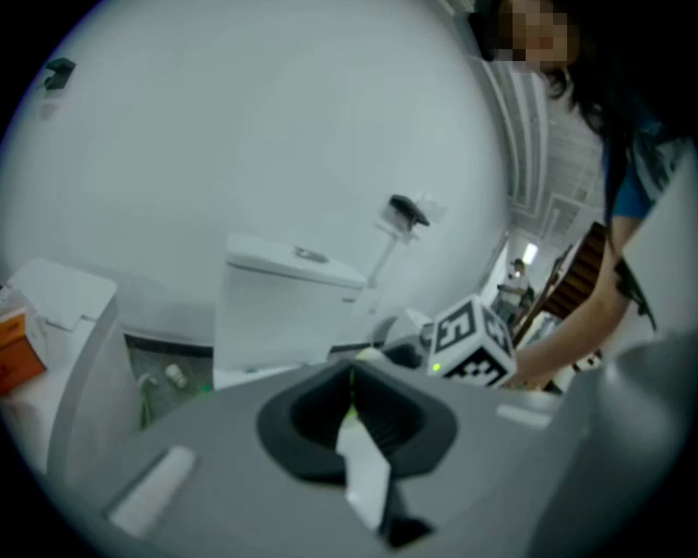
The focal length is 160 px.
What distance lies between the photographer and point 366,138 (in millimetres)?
577

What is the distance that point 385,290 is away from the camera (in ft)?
3.747

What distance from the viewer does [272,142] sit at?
0.426m

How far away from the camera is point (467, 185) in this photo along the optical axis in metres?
1.109

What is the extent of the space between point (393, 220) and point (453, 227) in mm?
770

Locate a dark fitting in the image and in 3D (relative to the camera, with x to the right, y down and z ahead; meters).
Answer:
[407,208], at (0.304, -0.380, 0.822)

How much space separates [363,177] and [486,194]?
5.471 feet

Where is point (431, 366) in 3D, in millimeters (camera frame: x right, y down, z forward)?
(77, 85, 138)

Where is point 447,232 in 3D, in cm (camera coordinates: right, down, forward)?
(81.7, -39.2, 124.7)

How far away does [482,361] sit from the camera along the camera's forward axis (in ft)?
0.352

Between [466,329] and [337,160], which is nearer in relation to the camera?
[466,329]

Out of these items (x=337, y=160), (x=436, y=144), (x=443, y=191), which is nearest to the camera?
(x=337, y=160)

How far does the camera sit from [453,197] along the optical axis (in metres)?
1.075

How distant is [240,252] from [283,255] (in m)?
0.092

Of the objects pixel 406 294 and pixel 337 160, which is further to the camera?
pixel 406 294

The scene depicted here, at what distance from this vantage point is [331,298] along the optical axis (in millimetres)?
414

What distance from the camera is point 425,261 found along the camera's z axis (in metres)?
1.253

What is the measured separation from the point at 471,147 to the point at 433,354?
5.358 feet
